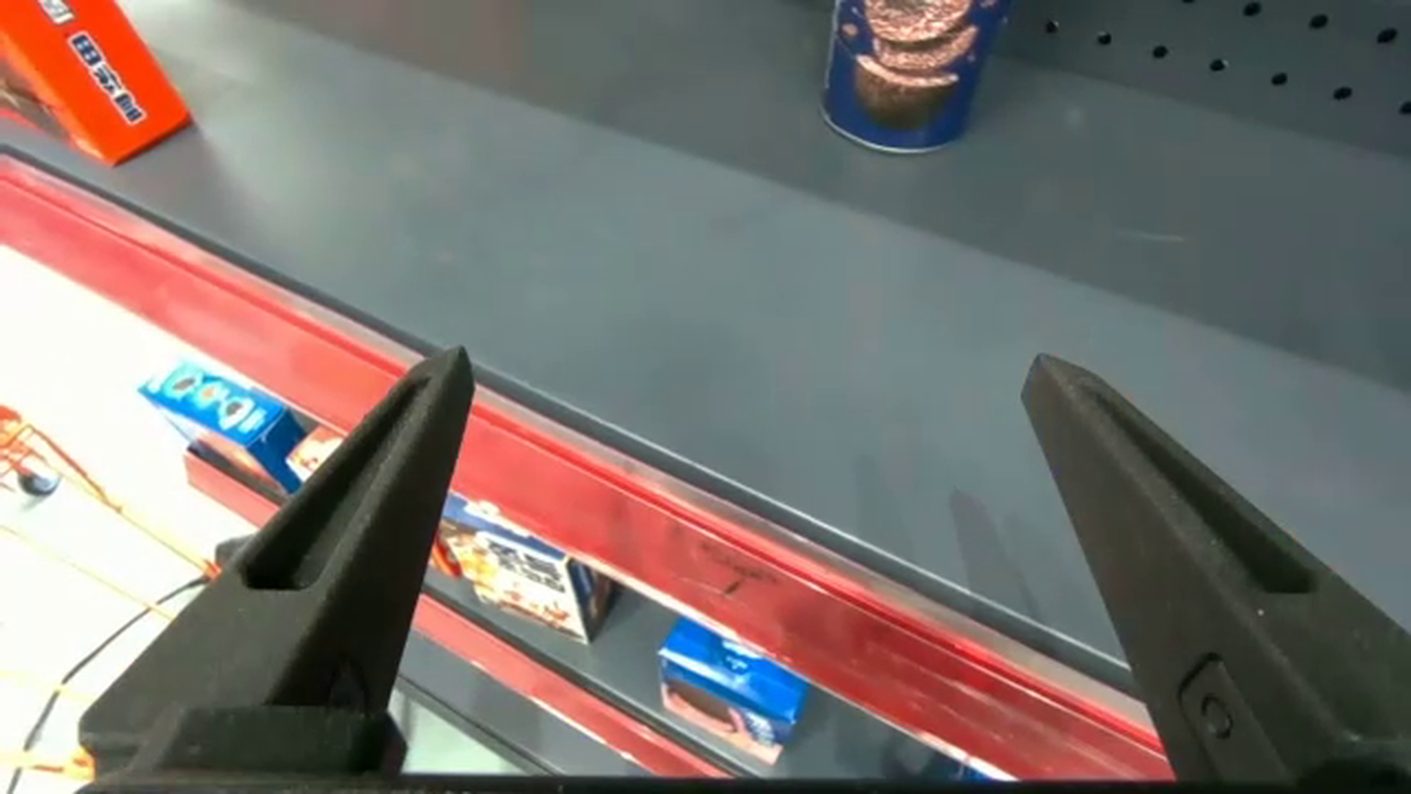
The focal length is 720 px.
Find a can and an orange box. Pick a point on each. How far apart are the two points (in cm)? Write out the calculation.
Can: at (913, 45), depth ≈ 29.2 cm
Orange box: at (84, 87), depth ≈ 28.6 cm
Offset in the image plane ≈ 33.5 cm
Depth offset = 29.2 − 28.6 = 0.6 cm
Straight-line distance = √(offset in the image plane² + depth offset²) = √(33.5² + 0.6²) = 33.5 cm
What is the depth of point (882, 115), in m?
0.32
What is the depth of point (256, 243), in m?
0.29
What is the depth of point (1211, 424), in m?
0.25
